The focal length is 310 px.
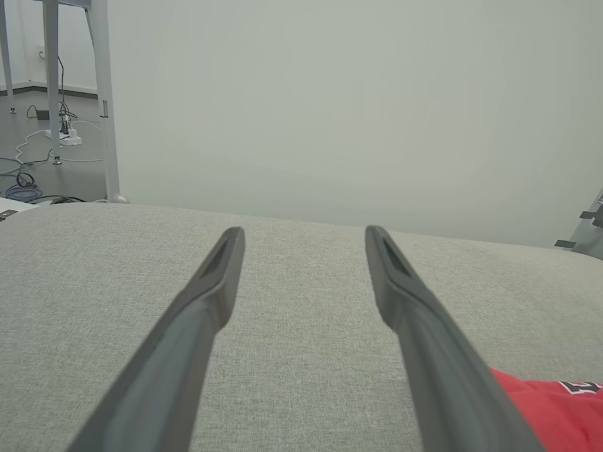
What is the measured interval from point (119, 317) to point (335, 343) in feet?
0.637

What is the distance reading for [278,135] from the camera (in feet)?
2.146

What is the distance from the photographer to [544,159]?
0.719 meters

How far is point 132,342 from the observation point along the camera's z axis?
9.76 inches

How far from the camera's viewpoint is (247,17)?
54.2 centimetres

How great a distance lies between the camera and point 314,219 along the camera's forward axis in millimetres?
762

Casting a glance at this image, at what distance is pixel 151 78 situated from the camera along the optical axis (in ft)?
1.923

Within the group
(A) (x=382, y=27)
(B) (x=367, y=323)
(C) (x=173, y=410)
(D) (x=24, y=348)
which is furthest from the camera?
(A) (x=382, y=27)

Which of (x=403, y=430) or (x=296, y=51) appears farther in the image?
(x=296, y=51)

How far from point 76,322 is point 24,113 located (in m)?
2.452

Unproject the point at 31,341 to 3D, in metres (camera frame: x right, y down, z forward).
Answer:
(-0.215, 0.092, 0.233)

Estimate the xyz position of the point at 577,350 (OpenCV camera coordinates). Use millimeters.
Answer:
(301, 136, 335)

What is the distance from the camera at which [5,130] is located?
1.617 meters

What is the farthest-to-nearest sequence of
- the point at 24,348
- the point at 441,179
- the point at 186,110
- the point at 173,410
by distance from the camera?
the point at 441,179 → the point at 186,110 → the point at 24,348 → the point at 173,410

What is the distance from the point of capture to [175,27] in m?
0.543

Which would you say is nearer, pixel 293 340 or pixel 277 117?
pixel 293 340

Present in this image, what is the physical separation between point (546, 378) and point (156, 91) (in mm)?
737

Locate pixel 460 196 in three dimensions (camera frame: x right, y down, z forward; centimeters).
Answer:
(38.4, -7.2, 75.1)

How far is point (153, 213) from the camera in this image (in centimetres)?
44.3

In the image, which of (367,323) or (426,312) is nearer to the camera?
(426,312)

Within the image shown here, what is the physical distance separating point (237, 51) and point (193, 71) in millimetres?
95

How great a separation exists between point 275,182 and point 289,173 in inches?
1.50

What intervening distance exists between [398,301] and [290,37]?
61.4 cm
